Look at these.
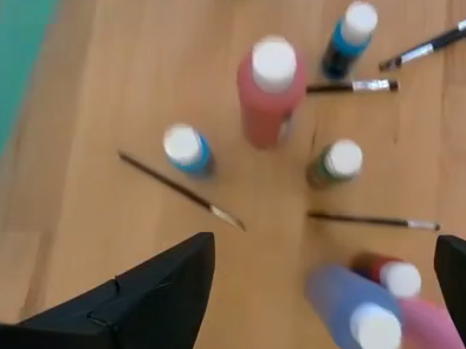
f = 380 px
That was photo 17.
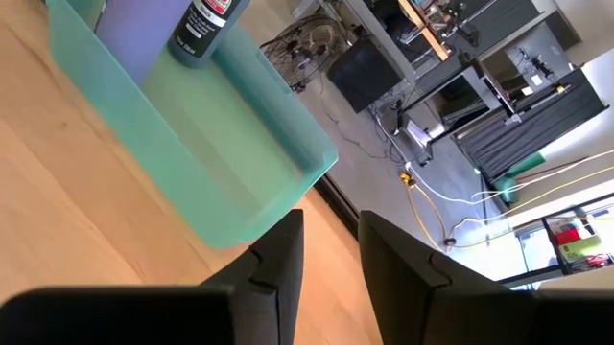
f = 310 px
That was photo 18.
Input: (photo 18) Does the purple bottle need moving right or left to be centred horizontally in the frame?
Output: right
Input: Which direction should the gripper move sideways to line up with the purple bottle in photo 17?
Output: right
